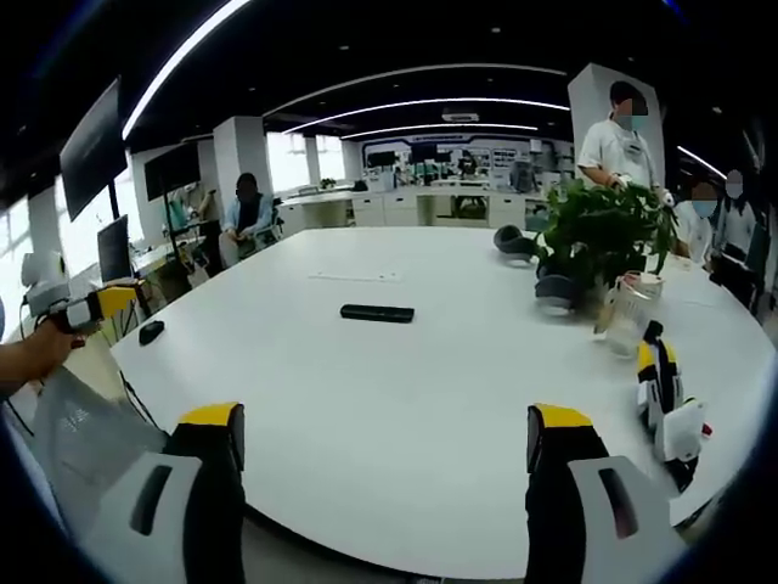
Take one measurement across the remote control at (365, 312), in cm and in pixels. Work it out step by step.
Physical span: about 15.0 cm
Edges: (339, 310), (412, 316)
Span in the image = sqrt((412 - 339)^2 + (316 - 310)^2) = 73 px
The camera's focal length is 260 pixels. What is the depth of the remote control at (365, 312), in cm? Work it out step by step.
Depth = focal length * physical span / span in the image = 260 * 15.0 / 73 = 53.4 cm
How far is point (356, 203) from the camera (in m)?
2.73
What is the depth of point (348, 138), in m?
4.98
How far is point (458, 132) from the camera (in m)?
4.38
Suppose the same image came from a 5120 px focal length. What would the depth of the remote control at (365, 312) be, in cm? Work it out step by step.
Depth = focal length * physical span / span in the image = 5120 * 15.0 / 73 = 1052.1 cm
